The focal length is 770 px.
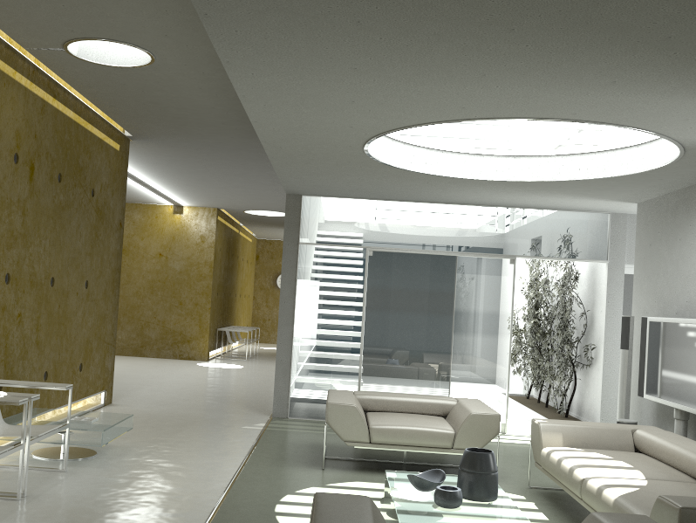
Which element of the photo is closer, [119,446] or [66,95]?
[119,446]

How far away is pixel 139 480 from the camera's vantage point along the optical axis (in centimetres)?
569

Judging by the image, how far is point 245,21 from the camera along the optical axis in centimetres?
362

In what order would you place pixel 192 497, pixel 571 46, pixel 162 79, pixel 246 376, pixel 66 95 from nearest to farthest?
pixel 571 46 → pixel 192 497 → pixel 162 79 → pixel 66 95 → pixel 246 376

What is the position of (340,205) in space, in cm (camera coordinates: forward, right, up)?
(939, -9, 67)

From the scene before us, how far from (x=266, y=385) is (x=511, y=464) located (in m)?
5.97

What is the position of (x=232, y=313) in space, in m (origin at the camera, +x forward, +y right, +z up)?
(19.86, -2.99, -1.35)

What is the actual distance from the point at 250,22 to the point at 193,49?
2.51 meters

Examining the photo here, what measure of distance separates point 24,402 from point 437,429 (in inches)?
131

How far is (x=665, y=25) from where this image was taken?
343cm

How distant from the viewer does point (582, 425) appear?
617 cm

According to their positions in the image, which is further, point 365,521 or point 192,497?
point 192,497

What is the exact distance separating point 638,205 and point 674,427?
2696mm

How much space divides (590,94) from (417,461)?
154 inches

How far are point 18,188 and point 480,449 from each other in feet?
14.1

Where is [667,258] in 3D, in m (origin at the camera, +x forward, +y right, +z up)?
(7.70, 3.12, 0.02)

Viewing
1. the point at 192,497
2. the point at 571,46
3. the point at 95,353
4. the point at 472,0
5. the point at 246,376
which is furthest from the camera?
the point at 246,376

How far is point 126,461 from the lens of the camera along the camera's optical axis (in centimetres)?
631

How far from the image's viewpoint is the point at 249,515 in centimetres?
499

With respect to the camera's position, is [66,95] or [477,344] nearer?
[66,95]

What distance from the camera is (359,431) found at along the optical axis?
652 centimetres

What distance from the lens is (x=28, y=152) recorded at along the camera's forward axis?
259 inches

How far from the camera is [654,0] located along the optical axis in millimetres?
3170
